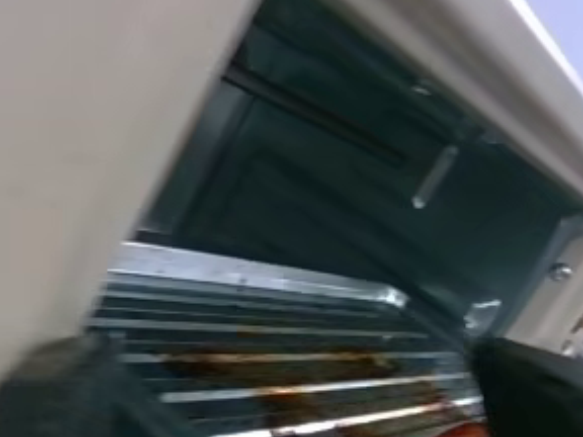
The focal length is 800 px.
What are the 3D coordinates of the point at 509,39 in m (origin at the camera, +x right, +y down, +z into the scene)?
(0.046, -0.038, 0.179)

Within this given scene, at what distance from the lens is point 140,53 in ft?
0.333

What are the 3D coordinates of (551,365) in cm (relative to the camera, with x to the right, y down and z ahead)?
(2.9, 1.6, 8.9)

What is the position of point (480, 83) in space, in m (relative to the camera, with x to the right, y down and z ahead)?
(0.045, -0.032, 0.200)

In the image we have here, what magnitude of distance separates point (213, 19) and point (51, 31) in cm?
2.5

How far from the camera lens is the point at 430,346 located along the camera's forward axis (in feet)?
1.263

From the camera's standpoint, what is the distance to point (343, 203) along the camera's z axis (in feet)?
1.562

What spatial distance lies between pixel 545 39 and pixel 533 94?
0.015 meters

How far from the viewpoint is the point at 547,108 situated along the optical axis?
0.223m

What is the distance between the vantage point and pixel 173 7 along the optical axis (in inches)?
4.03

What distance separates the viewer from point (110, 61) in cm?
10.4

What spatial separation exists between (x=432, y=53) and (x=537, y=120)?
6.9 cm

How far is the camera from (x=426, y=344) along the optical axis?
1.265 feet

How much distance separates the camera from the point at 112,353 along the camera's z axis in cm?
9.9

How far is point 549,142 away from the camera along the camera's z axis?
25.4 cm
